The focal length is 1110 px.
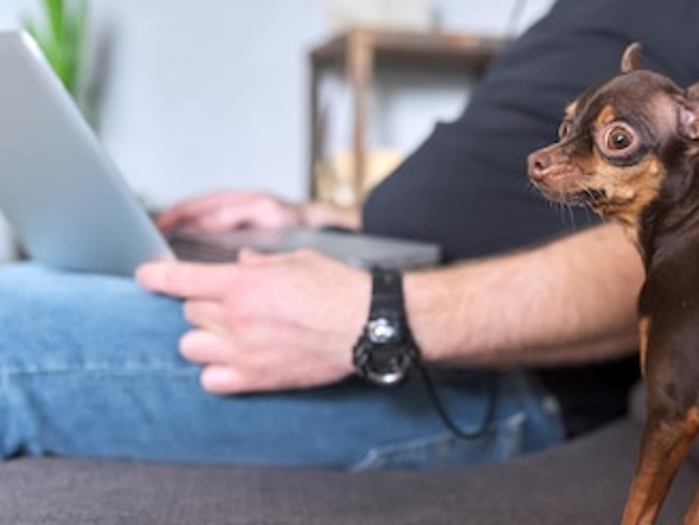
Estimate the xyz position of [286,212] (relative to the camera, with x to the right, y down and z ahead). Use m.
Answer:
(-0.09, -0.07, 1.65)

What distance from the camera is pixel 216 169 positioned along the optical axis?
3.26 m

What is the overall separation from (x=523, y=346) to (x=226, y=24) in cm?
236

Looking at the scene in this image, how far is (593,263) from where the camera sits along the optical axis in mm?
1003

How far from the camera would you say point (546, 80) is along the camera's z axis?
1.23 meters

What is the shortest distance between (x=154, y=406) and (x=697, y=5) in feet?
2.23

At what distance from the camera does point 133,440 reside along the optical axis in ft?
3.61

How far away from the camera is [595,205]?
24.6 inches

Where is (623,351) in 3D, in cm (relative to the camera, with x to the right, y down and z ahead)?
(28, 9, 111)

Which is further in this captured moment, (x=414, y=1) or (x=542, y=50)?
(x=414, y=1)

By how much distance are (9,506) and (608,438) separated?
0.61m

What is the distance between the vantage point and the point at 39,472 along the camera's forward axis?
1.02m

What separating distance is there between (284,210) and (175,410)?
0.59m

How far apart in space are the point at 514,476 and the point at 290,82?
237cm

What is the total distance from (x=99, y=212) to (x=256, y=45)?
216 centimetres

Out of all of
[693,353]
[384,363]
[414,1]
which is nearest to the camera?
[693,353]

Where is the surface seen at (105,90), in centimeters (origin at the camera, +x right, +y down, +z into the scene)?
(-68, -48, 321)

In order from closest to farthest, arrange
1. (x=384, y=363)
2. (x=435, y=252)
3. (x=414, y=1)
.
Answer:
(x=384, y=363)
(x=435, y=252)
(x=414, y=1)

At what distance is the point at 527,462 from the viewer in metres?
1.10

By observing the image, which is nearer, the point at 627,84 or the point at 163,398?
the point at 627,84

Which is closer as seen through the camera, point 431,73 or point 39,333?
point 39,333

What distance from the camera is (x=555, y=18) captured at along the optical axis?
4.39ft

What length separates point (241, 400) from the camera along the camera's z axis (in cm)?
110
